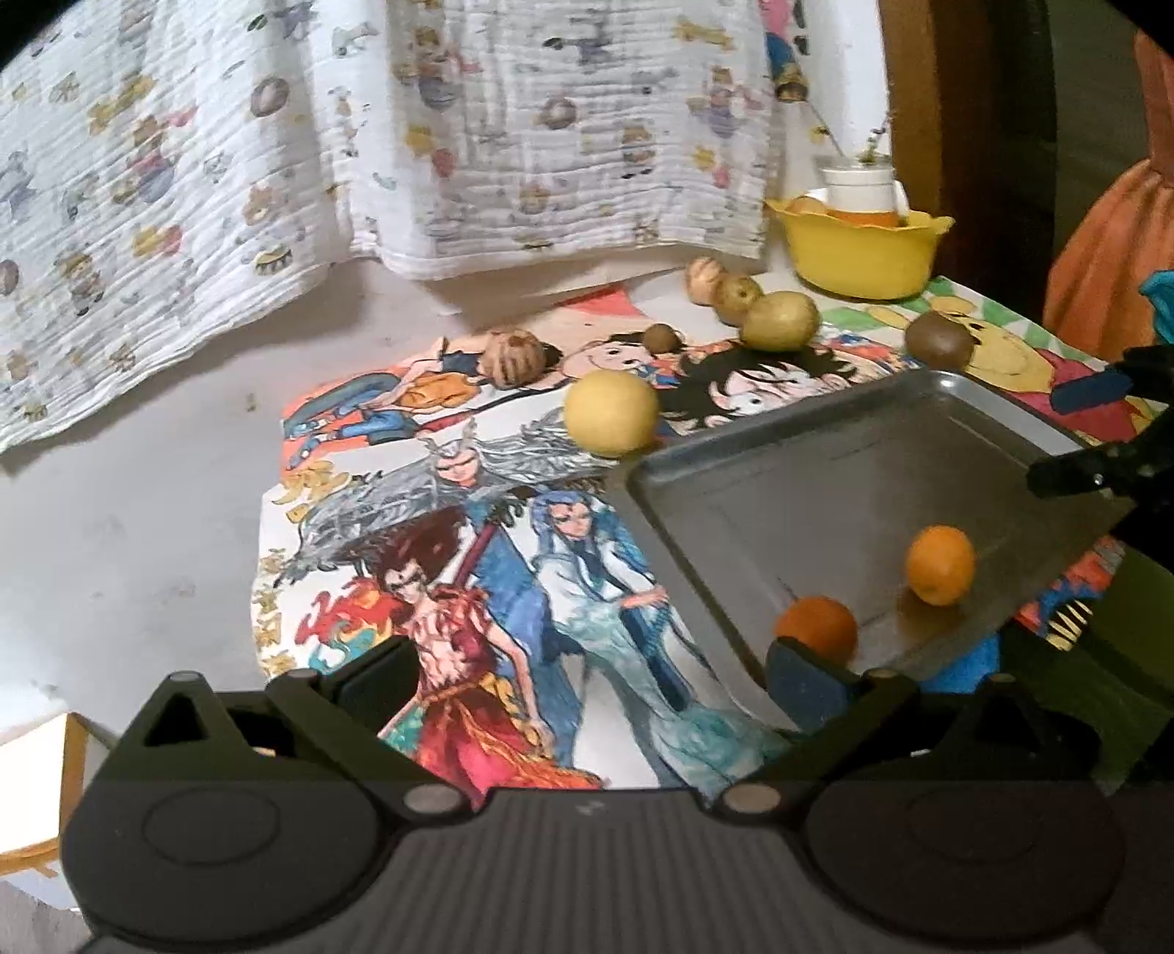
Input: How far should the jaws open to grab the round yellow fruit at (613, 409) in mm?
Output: Approx. 57 millimeters
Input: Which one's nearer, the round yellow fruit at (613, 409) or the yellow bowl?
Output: The round yellow fruit
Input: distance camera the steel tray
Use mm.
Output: Approx. 288 millimeters
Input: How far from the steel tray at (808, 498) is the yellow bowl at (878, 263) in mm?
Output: Approx. 355 millimeters
